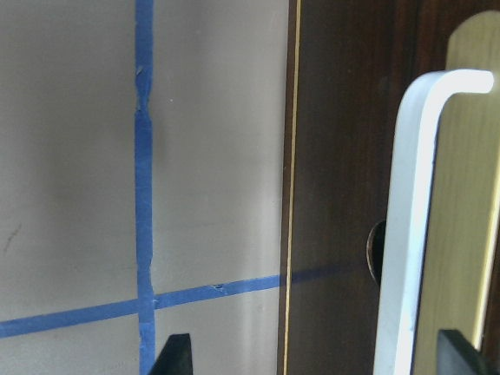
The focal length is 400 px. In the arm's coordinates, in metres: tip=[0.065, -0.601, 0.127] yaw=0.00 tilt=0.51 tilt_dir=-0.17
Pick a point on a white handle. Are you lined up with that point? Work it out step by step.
White handle: at (427, 95)
Spot straight below the gripper: (205, 248)
Offset right in the image: about 0.028 m
Offset up in the image: about 0.093 m
Image right, in the arm's axes = (cos(yaw), sin(yaw)) = (cos(0.00), sin(0.00)) = (1.000, 0.000)
Image up, in the arm's axes = (-sin(yaw), cos(yaw)) = (0.000, 1.000)
Move = offset right * image right + offset up * image up = 0.028 * (1.000, 0.000) + 0.093 * (0.000, 1.000) = (0.028, 0.093) m
New position = tip + move = (0.065, -0.601) + (0.028, 0.093) = (0.093, -0.508) m
Distance to move = sqrt(0.028^2 + 0.093^2) = 0.097 m
Lined up (within 0.02 m)? 0.097 >= 0.02, so no
